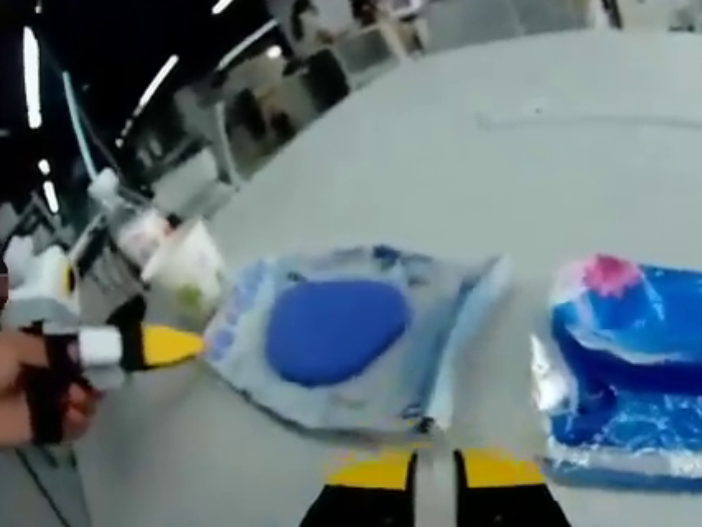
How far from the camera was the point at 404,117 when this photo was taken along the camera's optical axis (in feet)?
1.542

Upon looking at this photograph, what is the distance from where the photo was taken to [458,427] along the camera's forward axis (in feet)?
0.434

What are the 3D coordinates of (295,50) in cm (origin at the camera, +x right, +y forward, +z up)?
(-67.8, 314.3, 220.9)

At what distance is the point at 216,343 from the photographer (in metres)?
0.250

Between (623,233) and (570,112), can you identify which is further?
(570,112)

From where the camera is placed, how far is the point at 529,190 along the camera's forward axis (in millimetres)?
221

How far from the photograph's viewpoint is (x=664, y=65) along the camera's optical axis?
0.936 ft

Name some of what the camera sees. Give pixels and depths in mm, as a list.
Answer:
- table (539, 137): 268 mm
- blue tissue pack (687, 369): 75 mm

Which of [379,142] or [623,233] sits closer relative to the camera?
[623,233]

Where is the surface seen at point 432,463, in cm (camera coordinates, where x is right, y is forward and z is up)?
(3.1, 12.6, -8.3)

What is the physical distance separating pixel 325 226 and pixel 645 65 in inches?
19.53

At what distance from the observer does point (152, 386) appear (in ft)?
0.966

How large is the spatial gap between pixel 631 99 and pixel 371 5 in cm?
247.6

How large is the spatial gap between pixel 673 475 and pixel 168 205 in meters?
2.098

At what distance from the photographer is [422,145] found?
0.360m

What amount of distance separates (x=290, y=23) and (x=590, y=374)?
3878mm

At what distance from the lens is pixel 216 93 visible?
3961 millimetres

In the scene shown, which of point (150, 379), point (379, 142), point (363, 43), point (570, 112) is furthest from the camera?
point (363, 43)
